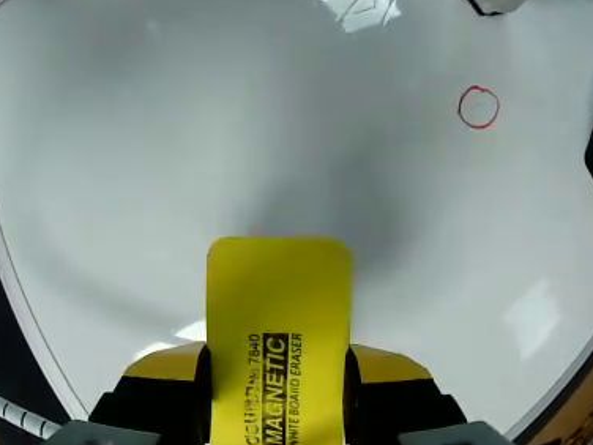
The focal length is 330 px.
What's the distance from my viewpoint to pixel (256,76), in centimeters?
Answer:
19.3 centimeters
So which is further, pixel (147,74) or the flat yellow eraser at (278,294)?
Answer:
pixel (147,74)
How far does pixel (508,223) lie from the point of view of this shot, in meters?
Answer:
0.206 meters
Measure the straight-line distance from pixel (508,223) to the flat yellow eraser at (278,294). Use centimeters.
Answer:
19.0 centimeters
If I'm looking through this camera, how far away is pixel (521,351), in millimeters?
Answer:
201 millimeters
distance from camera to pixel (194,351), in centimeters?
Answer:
9.3 centimeters
